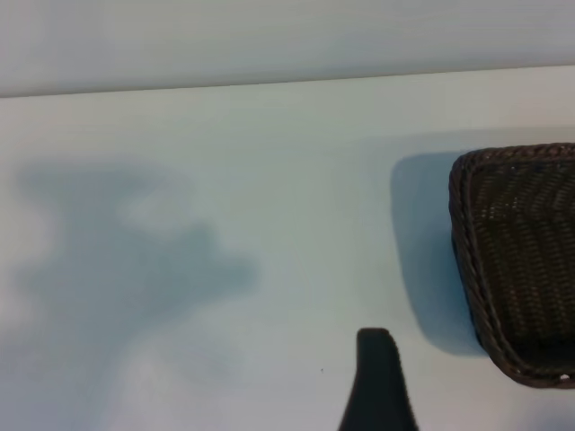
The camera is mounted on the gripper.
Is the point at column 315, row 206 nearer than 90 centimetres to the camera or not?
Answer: Yes.
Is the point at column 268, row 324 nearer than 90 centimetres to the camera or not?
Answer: Yes.
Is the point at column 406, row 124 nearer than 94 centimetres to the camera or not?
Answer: Yes.
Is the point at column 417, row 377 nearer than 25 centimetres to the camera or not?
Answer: No.
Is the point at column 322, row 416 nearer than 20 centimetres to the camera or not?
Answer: No.
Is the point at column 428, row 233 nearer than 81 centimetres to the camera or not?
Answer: Yes.
